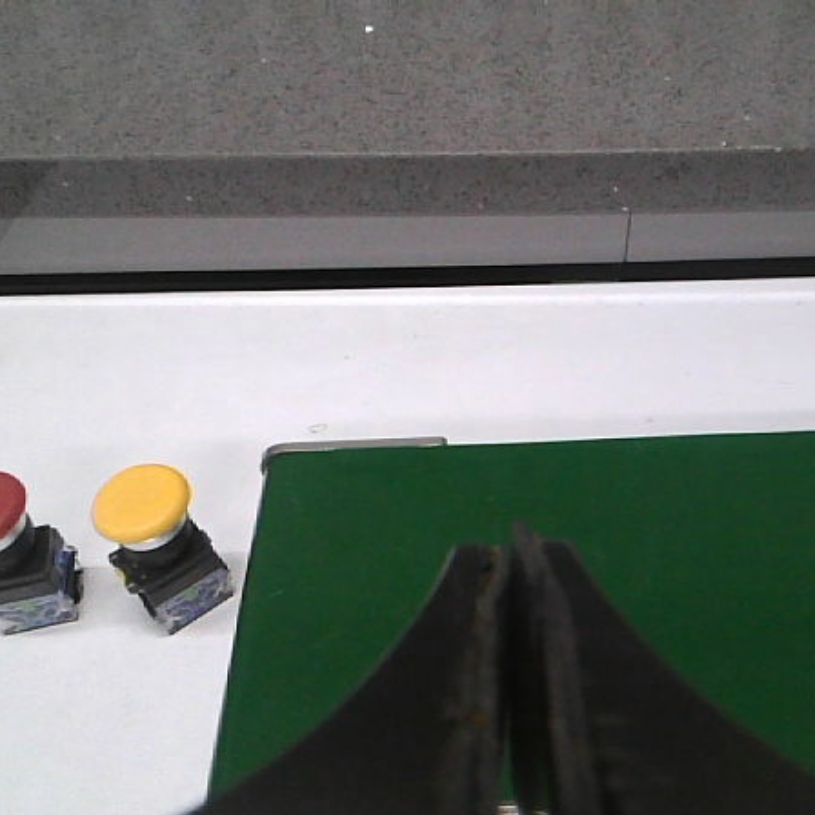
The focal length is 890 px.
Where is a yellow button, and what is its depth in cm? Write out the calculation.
Position in the image: (142, 501)
Opposite edges: (95, 503), (188, 503)
Span in the image = 188 - 95 = 93 px
True span ≈ 3.7 cm
Depth = focal length * true span / span in the image = 890 * 3.7 / 93 = 35.4 cm
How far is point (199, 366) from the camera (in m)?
0.52
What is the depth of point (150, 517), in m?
0.35
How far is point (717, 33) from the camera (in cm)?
58.5
